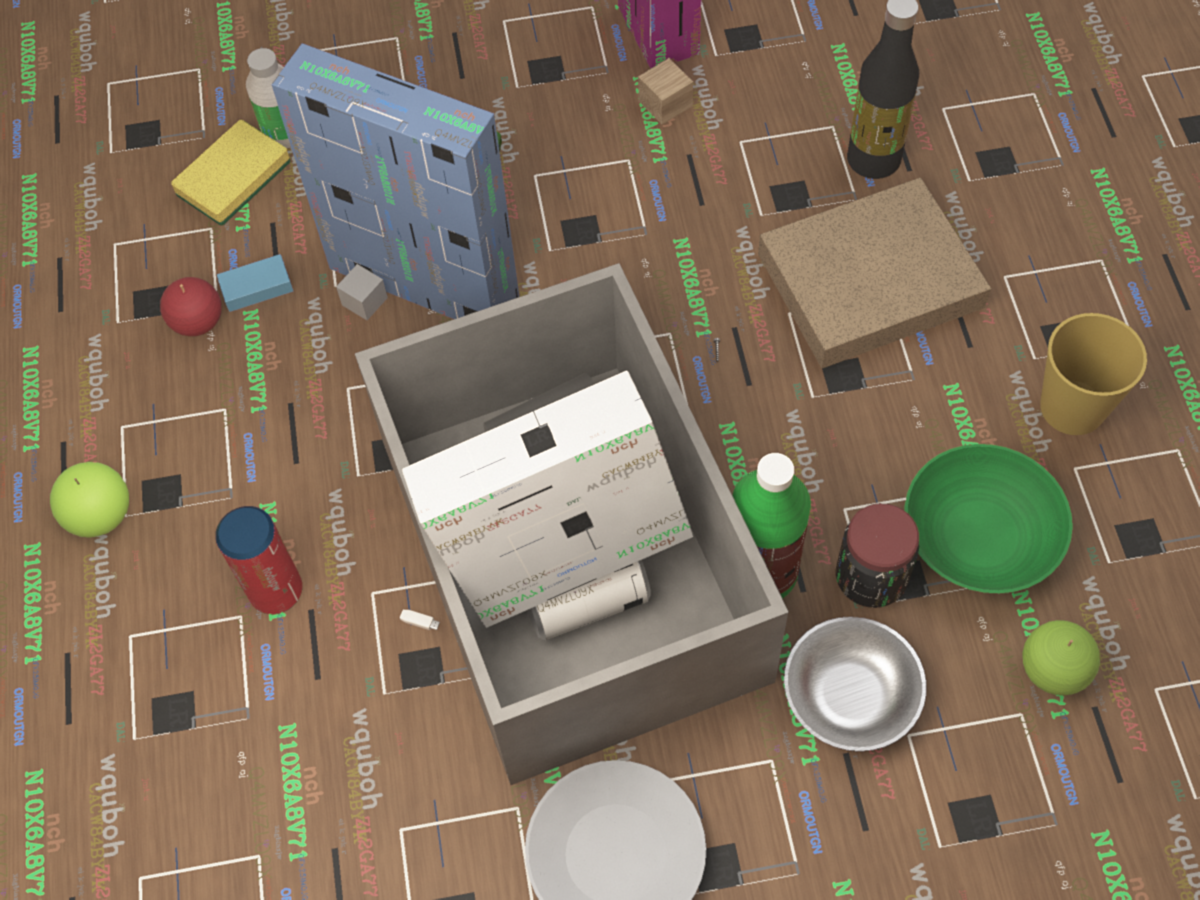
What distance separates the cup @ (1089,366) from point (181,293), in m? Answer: 0.92 meters
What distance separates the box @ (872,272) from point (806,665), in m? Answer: 0.43 meters
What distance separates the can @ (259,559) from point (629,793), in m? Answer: 0.39 meters
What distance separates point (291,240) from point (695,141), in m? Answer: 0.46 meters
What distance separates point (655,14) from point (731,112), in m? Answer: 0.14 meters
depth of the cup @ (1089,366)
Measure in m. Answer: 1.58 meters
